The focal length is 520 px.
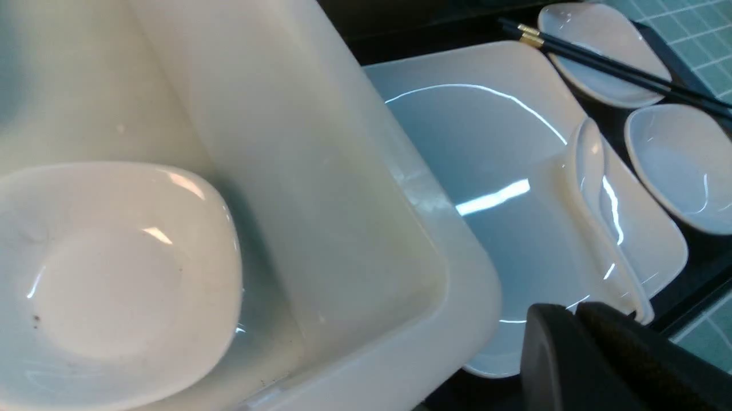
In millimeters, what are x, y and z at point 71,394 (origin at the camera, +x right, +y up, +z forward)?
(-131, -81, 230)

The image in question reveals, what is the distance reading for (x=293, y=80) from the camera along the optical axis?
0.705ft

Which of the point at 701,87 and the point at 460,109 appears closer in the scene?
the point at 460,109

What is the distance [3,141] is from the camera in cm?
29.6

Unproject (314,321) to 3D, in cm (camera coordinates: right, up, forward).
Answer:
(-2.9, -5.9, 27.8)

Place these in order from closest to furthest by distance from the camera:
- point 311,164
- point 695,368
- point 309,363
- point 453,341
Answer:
point 695,368 → point 453,341 → point 311,164 → point 309,363

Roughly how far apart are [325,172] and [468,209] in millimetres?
173

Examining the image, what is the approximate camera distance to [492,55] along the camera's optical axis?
434mm

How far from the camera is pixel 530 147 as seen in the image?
1.339ft

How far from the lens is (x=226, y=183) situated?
31.8 cm

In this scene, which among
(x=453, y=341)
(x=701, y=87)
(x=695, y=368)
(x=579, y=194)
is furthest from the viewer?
(x=701, y=87)

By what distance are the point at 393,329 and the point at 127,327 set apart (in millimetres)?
162

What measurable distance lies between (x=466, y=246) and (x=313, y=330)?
5.02 inches

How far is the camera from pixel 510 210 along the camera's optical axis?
37.5 cm

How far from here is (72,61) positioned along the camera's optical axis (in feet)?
1.087

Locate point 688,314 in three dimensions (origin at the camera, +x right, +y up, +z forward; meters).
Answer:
(0.242, -0.078, 0.393)

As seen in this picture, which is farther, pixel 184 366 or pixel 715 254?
pixel 715 254

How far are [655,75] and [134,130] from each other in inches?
17.68

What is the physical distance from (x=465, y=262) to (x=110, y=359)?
185mm

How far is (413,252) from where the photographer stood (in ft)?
0.616

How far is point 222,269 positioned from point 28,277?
9.5 centimetres

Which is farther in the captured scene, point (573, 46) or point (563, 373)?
point (573, 46)

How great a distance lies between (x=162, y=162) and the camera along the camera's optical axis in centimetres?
31.9
